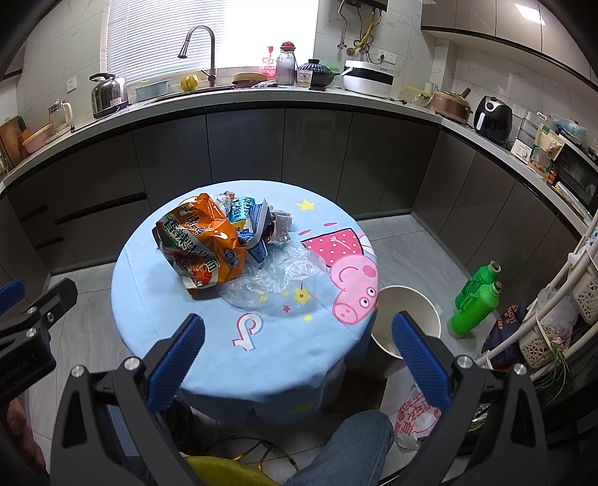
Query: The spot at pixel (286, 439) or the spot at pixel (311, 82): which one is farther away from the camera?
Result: spot at pixel (311, 82)
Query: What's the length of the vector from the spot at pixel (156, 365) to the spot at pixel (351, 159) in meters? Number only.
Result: 1.244
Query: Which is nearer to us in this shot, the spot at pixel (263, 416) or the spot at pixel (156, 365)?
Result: spot at pixel (156, 365)
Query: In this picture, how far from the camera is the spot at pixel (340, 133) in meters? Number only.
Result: 1.019
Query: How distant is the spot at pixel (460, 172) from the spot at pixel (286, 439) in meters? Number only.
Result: 1.608
